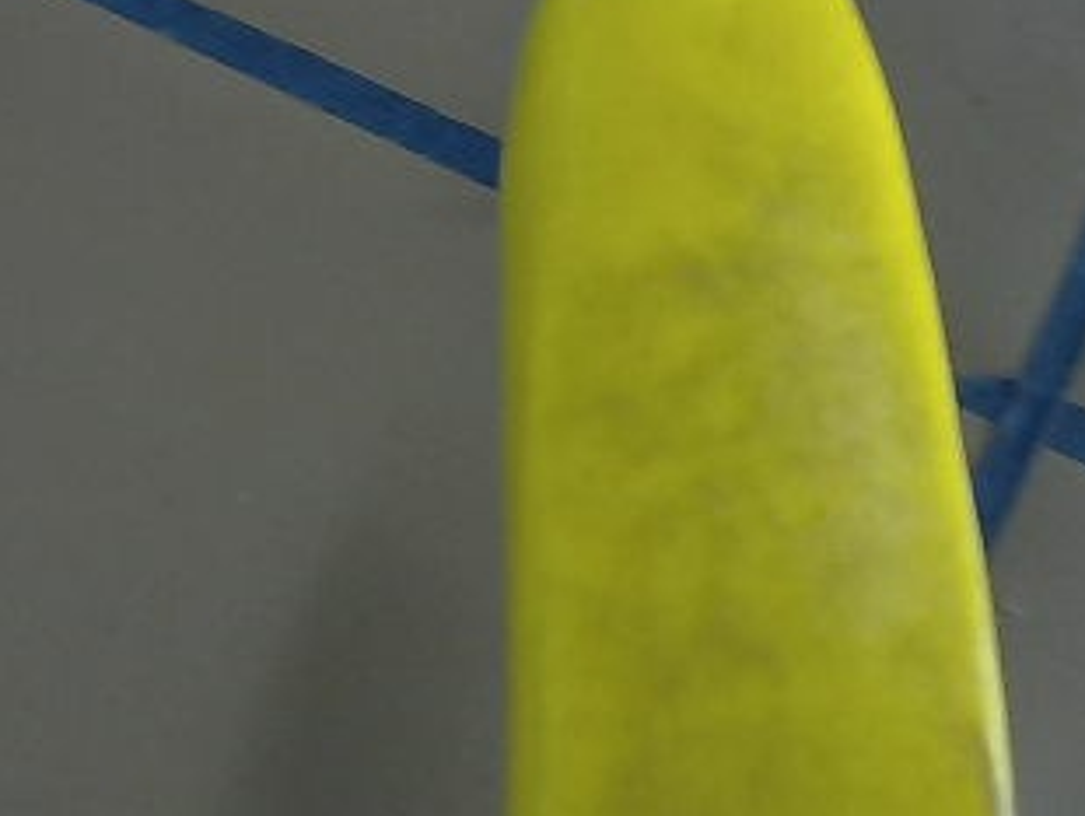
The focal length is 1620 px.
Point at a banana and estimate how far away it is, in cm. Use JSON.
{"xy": [761, 786], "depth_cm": 14.0}
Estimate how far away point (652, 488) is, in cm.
15.0
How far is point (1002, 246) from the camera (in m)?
0.323
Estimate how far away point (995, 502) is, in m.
0.320
